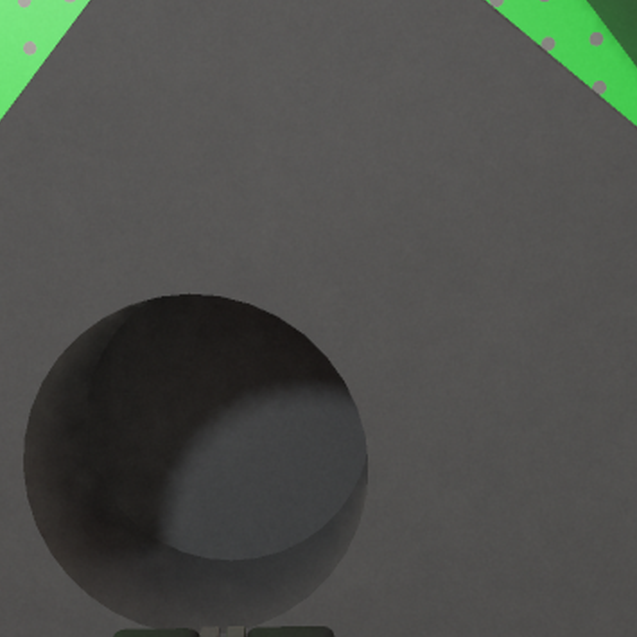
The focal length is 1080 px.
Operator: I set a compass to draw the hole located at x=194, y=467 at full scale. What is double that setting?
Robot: 4.9 centimeters.
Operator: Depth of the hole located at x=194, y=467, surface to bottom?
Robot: 3.3 centimeters.
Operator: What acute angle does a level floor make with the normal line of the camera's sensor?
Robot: 83°.
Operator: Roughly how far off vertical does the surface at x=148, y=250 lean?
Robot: 90°.
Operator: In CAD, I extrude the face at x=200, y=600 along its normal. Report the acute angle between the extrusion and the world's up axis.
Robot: 90°.
